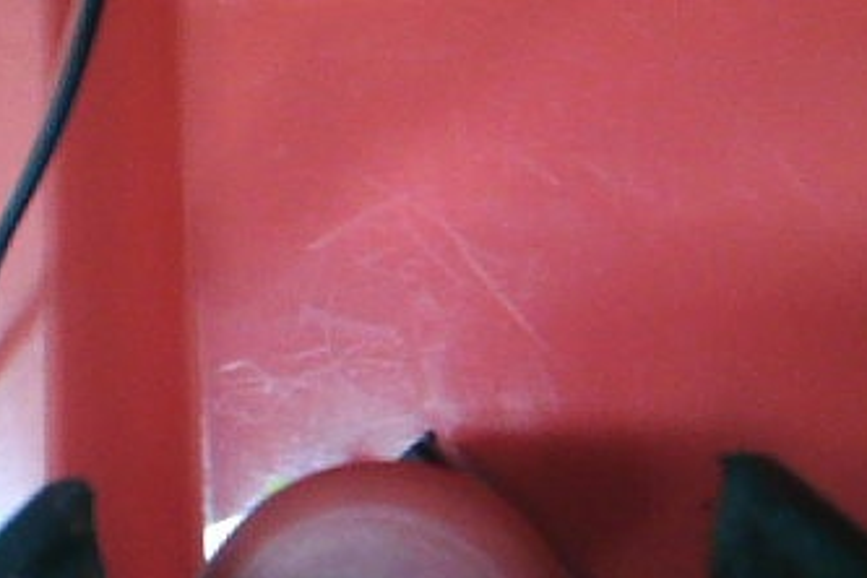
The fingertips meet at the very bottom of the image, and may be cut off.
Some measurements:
[request] What would it take, sideways and vertically, for the arm to point at the red plastic tray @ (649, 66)?
[reply] 36 mm right / 23 mm up
[request] How far does the camera sit from the red plastic tray?
[reply] around 201 mm
